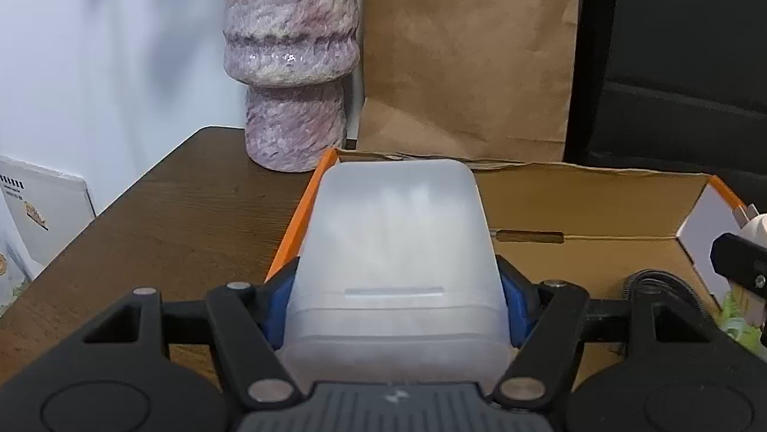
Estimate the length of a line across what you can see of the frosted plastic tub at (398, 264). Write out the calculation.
Actual span ≈ 5.6 cm
Edges: (296, 272), (499, 276)
Span in pixels = √((499 − 296)² + (276 − 272)²) = 203 px
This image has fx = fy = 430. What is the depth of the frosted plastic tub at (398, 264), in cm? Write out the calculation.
Depth = focal length × actual span / span in pixels = 430 × 5.6 / 203 = 11.9 cm
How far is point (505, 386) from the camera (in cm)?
6.1
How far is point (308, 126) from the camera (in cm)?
40.6
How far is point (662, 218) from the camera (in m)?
0.329
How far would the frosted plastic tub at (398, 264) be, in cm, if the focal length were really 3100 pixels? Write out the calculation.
Depth = focal length × actual span / span in pixels = 3100 × 5.6 / 203 = 85.5 cm
